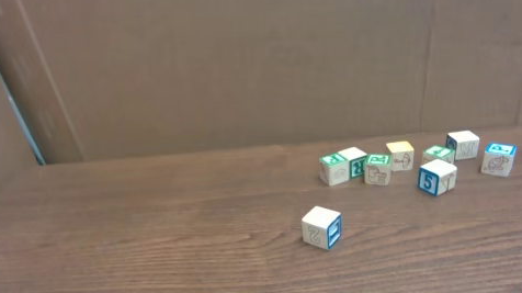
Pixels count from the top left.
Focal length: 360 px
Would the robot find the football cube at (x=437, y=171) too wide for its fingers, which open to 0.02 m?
yes
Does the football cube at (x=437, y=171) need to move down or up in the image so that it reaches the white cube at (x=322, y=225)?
down
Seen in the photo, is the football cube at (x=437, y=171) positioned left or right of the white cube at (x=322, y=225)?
right
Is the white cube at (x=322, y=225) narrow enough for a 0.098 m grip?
yes
